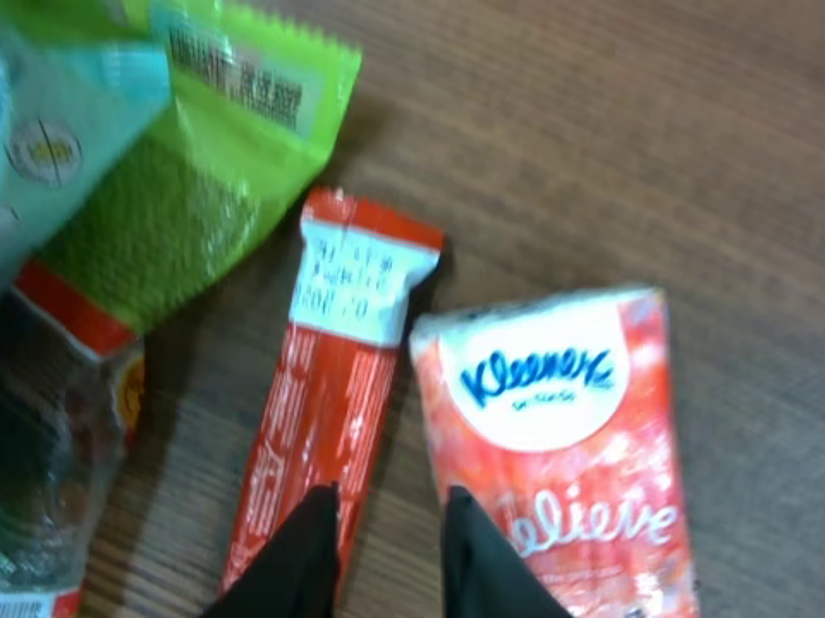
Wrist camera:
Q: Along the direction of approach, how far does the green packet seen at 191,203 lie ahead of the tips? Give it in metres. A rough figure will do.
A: About 0.05 metres.
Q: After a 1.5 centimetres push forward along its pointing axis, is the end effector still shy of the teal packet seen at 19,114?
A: Yep.
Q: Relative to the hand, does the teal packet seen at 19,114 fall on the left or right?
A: Left.
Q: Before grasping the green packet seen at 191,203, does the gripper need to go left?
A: Yep.
